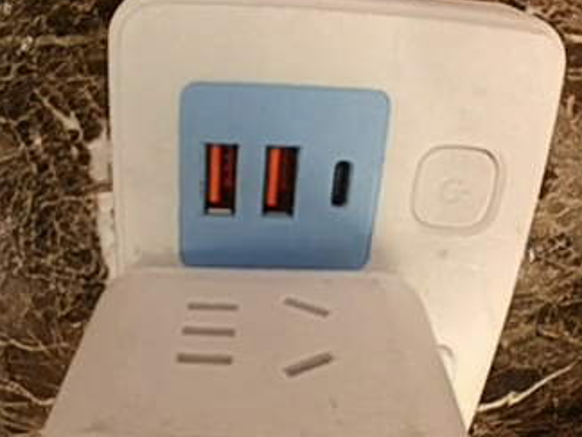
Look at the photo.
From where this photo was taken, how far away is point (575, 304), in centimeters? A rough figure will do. about 16 cm
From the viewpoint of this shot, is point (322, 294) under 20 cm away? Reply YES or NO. YES
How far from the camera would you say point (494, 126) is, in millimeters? about 101 mm
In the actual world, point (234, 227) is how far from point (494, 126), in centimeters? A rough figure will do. about 5 cm
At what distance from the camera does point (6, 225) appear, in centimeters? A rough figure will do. about 13 cm
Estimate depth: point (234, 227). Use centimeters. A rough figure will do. about 11 cm
